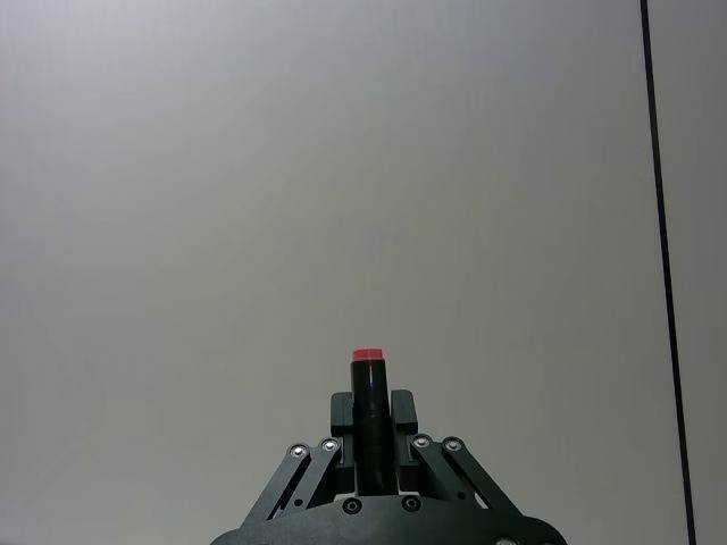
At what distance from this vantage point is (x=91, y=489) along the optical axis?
502 millimetres

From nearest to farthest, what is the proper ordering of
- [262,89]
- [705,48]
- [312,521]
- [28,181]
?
[312,521]
[705,48]
[262,89]
[28,181]

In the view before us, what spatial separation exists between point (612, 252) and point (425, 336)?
0.500 feet

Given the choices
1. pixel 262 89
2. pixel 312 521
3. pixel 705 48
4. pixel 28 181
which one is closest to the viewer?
pixel 312 521

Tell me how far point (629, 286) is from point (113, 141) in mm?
489

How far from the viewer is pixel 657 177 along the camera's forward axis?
0.306 meters

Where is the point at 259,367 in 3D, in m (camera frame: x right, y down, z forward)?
(-0.096, 0.090, 0.425)

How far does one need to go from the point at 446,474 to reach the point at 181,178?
0.403 metres

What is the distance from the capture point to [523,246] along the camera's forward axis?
33.9 centimetres

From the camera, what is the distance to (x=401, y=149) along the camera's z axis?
1.203 ft

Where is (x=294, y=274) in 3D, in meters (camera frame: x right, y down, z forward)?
(-0.059, 0.001, 0.407)

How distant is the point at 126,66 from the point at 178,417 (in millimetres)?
360

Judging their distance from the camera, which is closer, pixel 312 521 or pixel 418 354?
pixel 312 521

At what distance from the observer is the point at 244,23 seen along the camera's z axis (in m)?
0.404

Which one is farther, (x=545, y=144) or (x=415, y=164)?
(x=415, y=164)

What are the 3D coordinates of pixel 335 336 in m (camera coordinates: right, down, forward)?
(-0.022, 0.056, 0.397)

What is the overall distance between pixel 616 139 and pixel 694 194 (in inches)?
2.47

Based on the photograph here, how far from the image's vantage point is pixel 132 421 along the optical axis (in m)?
0.479

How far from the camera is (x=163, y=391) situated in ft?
1.524

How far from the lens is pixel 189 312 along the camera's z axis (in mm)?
449

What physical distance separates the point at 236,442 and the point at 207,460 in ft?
0.142

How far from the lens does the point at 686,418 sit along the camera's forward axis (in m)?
0.308

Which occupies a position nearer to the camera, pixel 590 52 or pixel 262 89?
pixel 590 52
